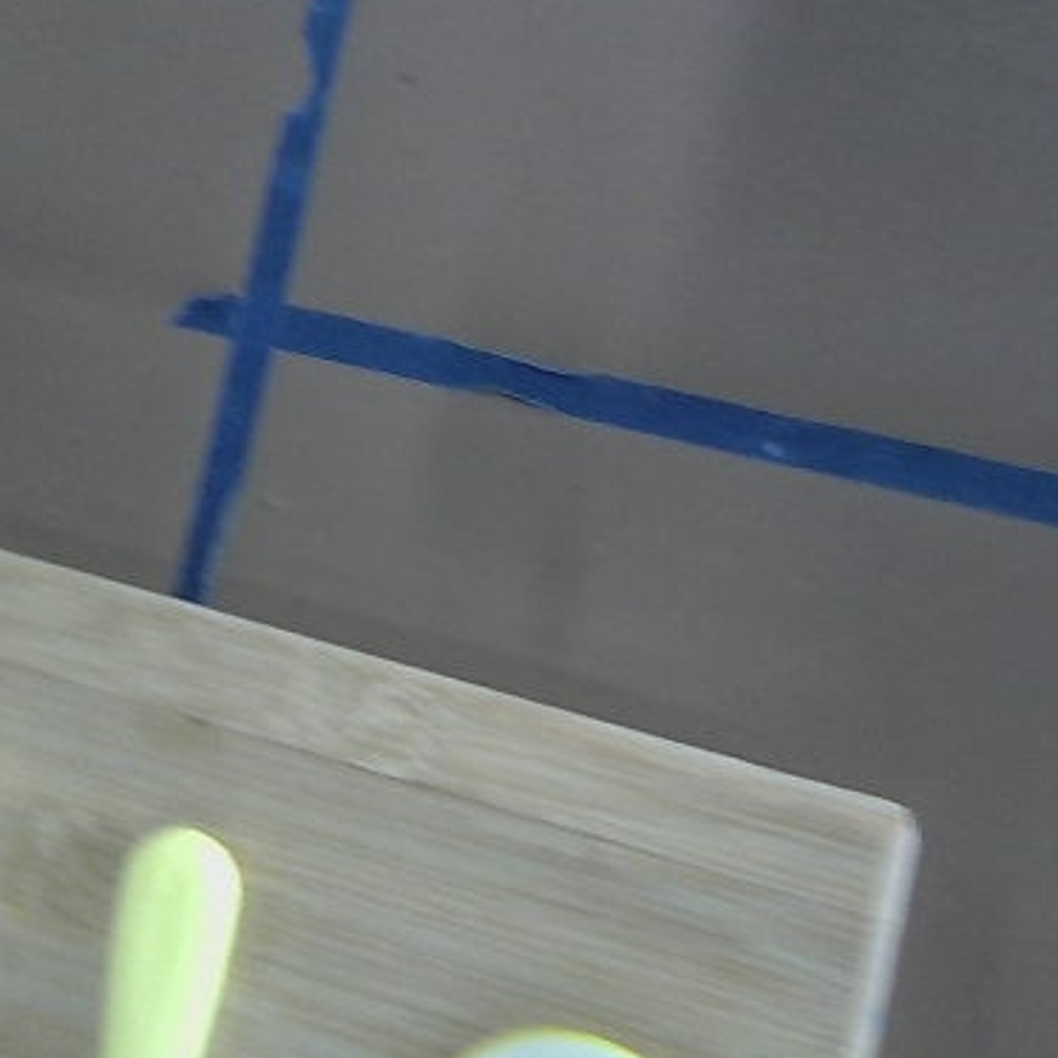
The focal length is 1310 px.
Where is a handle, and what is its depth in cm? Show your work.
Pixel: (182, 880)
Opposite edges: (110, 978), (219, 991)
Size in pixels = √((219 - 110)² + (991 - 978)²) = 110 px
True size ≈ 2.1 cm
Distance = focal length · true size / size in pixels = 1310 · 2.1 / 110 = 25.0 cm
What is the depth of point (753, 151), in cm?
26.6
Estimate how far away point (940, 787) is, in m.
0.252
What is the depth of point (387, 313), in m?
0.277
